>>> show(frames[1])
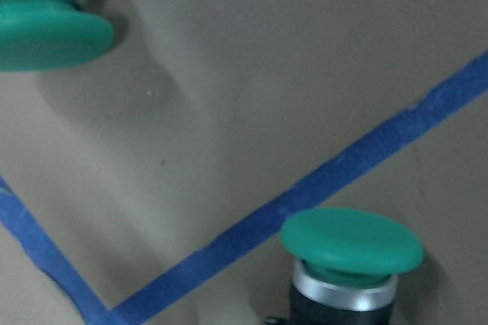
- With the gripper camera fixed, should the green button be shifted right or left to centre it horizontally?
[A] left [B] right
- [A] left
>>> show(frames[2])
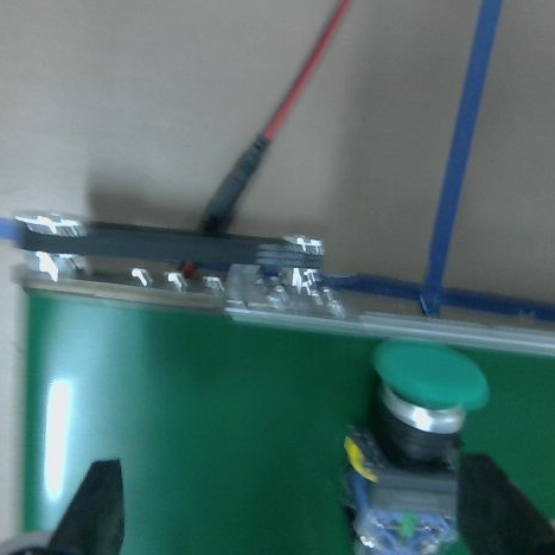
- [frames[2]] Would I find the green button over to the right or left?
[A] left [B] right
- [B] right
